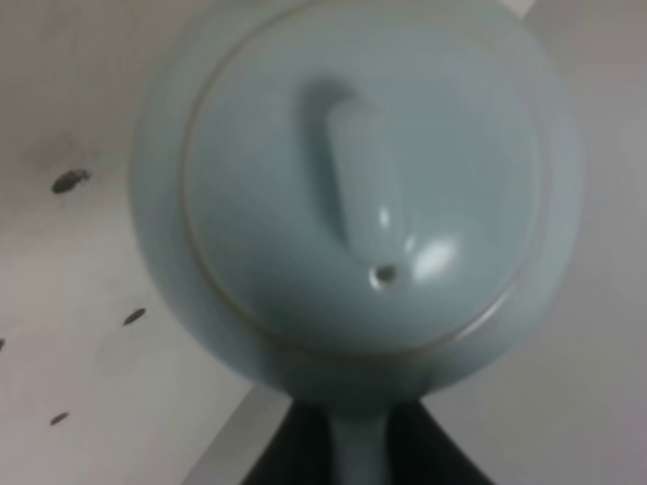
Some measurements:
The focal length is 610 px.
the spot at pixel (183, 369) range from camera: 40.4 cm
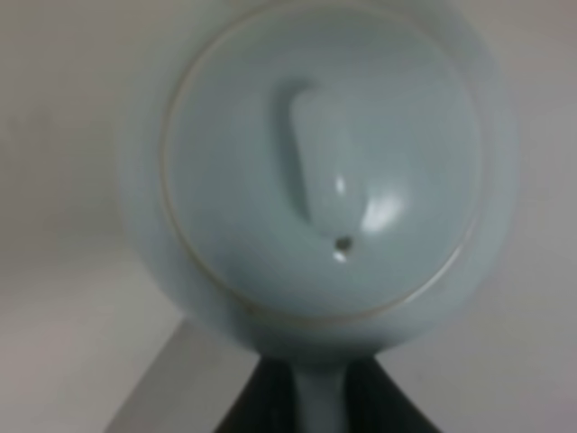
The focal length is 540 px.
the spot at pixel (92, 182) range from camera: 20.4 cm
